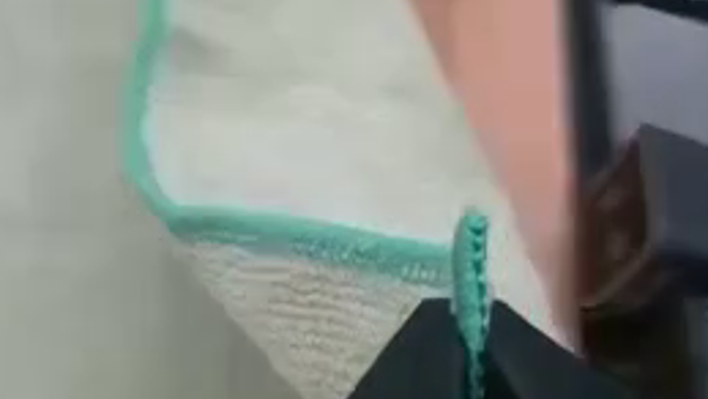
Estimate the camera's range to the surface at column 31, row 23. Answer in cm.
30.0 centimeters.

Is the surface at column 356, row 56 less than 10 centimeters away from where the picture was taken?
No.

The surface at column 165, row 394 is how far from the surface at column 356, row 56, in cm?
10.4 centimeters.

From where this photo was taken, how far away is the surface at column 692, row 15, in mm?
694 millimeters.

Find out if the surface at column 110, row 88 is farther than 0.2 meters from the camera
Yes.

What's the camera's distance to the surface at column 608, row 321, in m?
0.261 meters.

